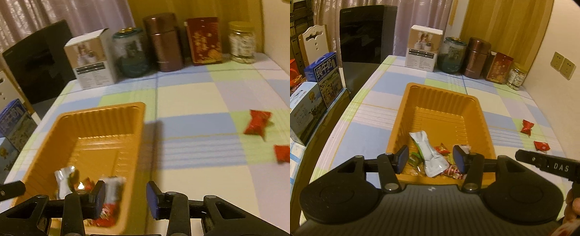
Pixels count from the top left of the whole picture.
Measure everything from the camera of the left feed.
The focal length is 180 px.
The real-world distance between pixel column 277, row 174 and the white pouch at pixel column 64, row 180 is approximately 15.4 inches.
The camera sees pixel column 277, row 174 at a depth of 9.5 inches.
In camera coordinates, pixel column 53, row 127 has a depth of 15.0 inches.
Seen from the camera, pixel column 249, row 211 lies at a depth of 8.3 inches.
